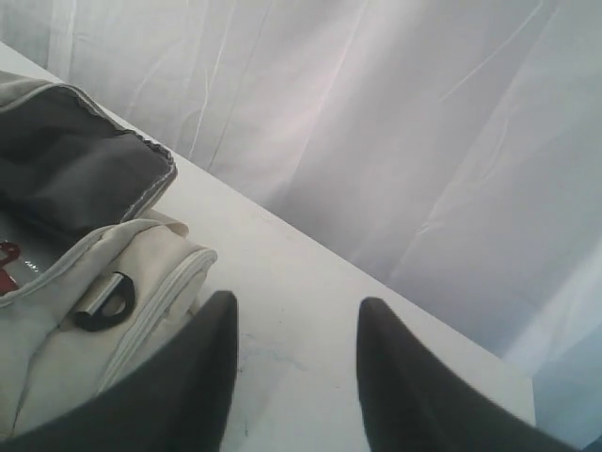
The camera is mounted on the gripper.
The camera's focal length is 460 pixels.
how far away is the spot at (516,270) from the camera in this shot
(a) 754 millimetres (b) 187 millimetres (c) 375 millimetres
a
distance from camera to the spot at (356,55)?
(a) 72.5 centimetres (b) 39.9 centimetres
a
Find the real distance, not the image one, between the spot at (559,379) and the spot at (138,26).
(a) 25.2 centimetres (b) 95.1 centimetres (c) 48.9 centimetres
b
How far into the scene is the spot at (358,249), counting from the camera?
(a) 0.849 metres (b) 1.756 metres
a
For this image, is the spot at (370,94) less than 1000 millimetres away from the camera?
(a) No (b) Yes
b
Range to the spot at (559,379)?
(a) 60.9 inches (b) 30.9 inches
b
